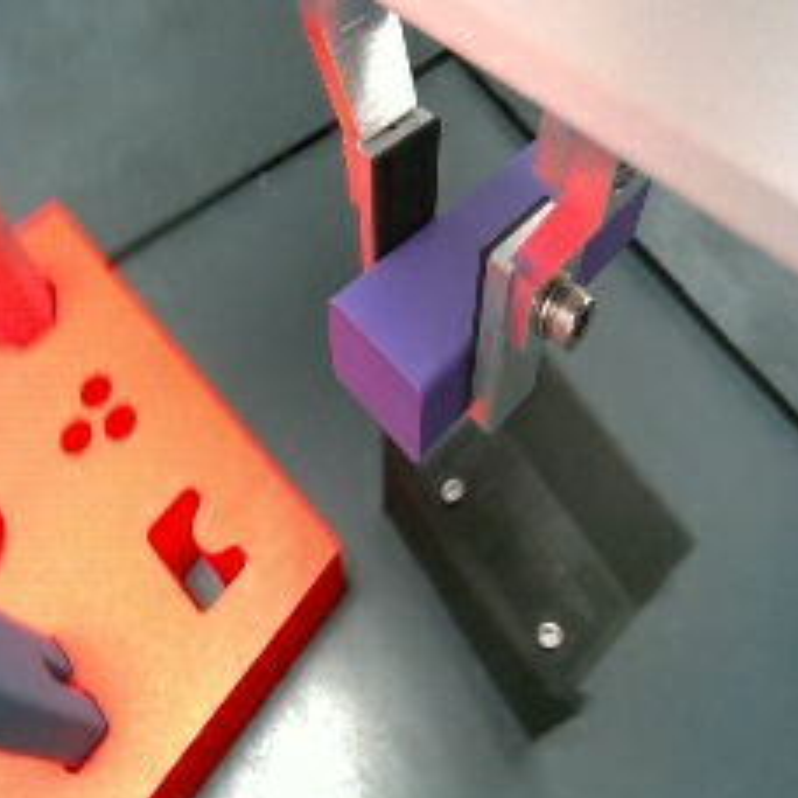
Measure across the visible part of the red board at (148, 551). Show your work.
True size ≈ 14.6 cm
Edges: (5, 551), (337, 551)
Size in pixels = 337 - 5 = 332 px
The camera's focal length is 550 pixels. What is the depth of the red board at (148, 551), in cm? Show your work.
Distance from the camera = focal length · true size / size in pixels = 550 · 14.6 / 332 = 24.2 cm
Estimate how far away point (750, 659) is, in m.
0.287
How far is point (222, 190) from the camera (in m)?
0.378
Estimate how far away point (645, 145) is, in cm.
6.3
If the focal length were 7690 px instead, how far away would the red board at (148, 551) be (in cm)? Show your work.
Distance from the camera = focal length · true size / size in pixels = 7690 · 14.6 / 332 = 338.2 cm
